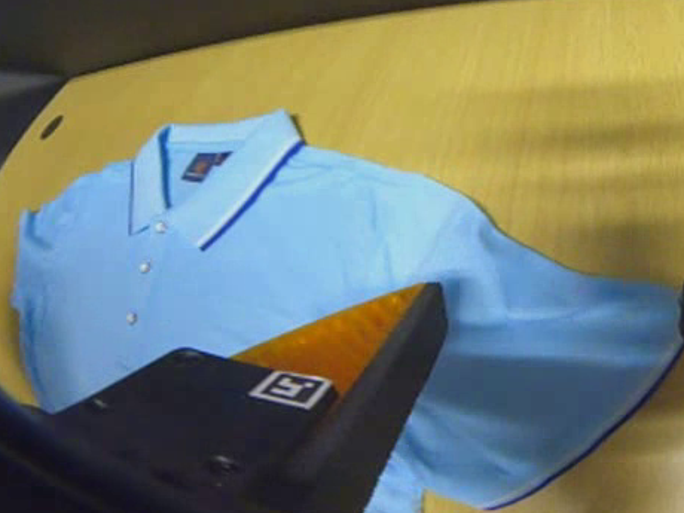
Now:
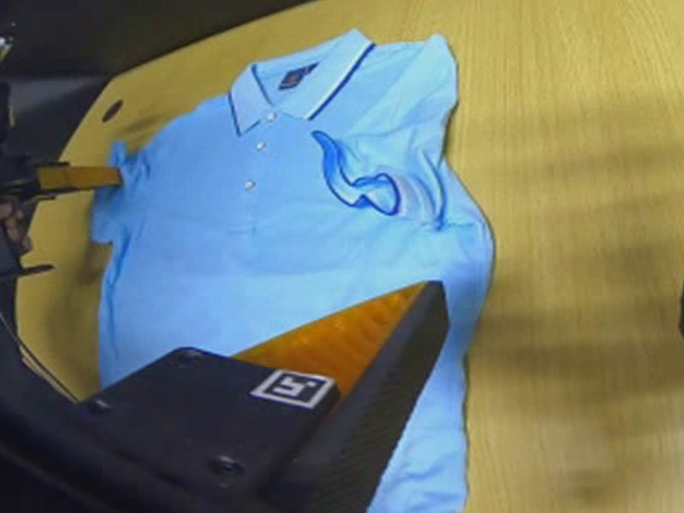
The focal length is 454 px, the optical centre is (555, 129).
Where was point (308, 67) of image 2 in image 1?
[221, 154]
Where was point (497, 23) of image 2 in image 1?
[487, 143]
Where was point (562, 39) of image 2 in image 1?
[591, 208]
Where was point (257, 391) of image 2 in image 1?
on the gripper
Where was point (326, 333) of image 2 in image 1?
on the gripper
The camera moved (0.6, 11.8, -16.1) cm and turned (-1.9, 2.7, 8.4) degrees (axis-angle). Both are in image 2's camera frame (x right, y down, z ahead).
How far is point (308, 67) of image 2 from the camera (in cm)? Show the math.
Same point in image 1: (221, 154)
Lens distortion: too large to triangulate
Depth by eye ≈ 40.6 cm
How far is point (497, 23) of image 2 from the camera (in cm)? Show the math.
Same point in image 1: (487, 143)
Lens distortion: too large to triangulate
Depth by eye ≈ 40.3 cm
